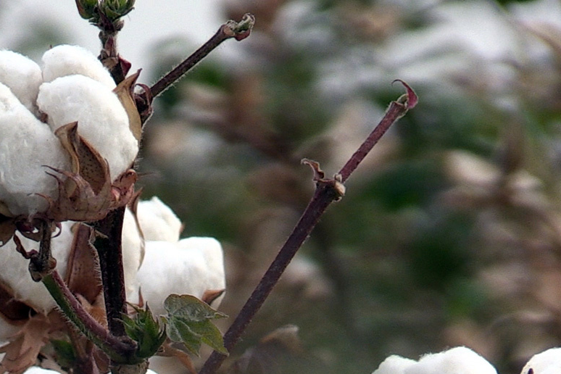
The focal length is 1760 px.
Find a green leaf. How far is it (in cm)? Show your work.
Pixel: (193, 323)
Endpoints: (165, 298), (227, 354)
Apparent size = √((227 - 165)² + (354 - 298)²) = 84 px
Real size ≈ 2.6 cm
Depth = focal length × real size / apparent size = 1760 × 2.6 / 84 = 54.5 cm
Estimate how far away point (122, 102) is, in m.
0.570
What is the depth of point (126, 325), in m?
0.562
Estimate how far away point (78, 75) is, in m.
0.566
